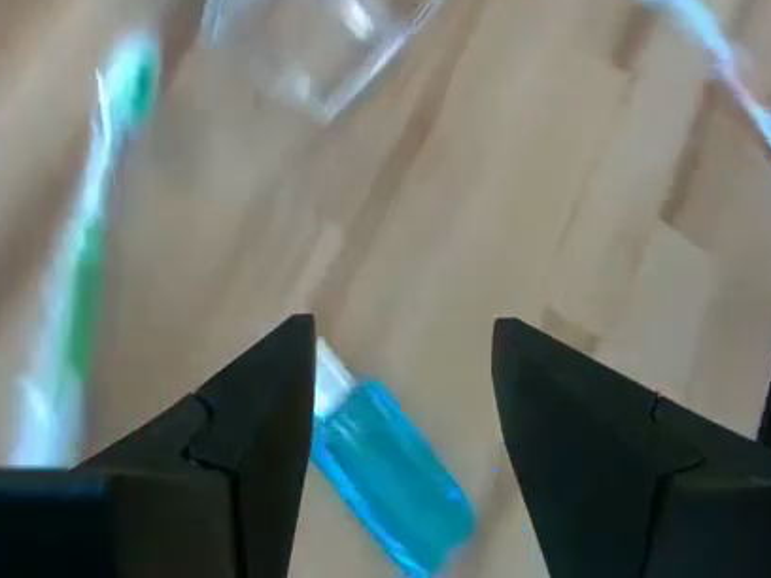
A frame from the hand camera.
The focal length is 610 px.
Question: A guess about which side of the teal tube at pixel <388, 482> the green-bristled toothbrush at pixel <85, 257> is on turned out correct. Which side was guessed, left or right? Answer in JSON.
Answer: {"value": "left"}

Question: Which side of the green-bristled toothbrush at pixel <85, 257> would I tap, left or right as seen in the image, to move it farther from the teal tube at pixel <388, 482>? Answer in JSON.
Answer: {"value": "right"}

